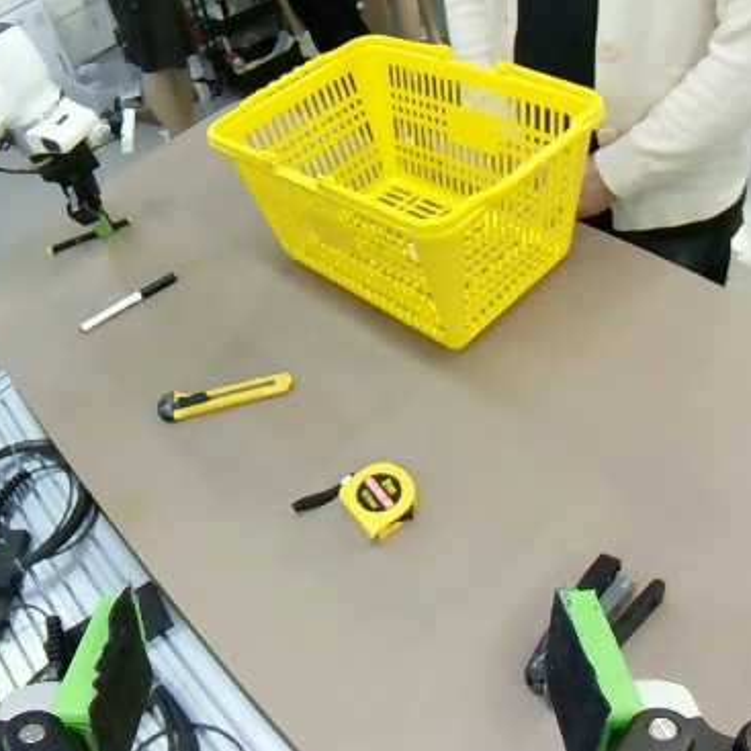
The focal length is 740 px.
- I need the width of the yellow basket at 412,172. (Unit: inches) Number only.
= 15.5
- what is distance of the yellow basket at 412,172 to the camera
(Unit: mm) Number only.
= 911
